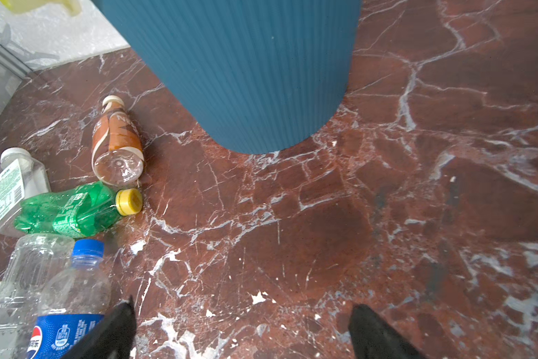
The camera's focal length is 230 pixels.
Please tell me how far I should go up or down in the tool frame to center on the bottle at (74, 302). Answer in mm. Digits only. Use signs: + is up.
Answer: -110
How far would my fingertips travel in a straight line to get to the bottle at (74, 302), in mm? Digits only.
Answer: 210
